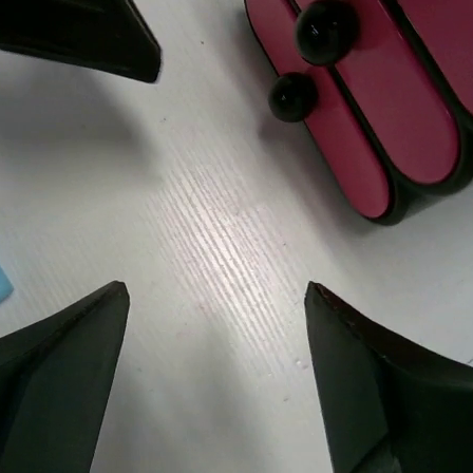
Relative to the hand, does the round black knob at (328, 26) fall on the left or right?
right
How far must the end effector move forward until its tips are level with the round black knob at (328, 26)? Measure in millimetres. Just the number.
122
